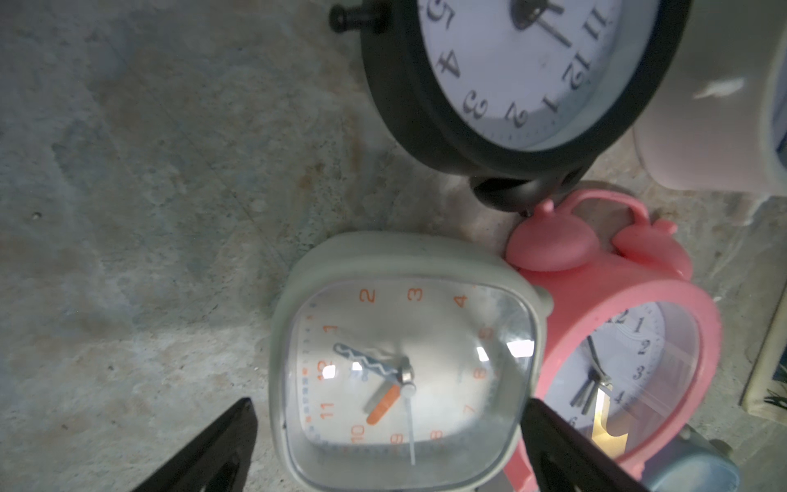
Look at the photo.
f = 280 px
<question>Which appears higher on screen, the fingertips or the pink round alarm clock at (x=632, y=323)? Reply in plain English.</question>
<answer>In the camera image, the pink round alarm clock at (x=632, y=323) appears higher than the fingertips.</answer>
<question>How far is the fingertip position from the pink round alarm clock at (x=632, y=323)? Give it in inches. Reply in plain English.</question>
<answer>The straight-line distance between the gripper tips and the pink round alarm clock at (x=632, y=323) is 4.9in.</answer>
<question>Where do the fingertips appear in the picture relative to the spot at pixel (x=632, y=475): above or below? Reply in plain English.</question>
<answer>In the picture, the fingertips are above the spot at pixel (x=632, y=475).</answer>
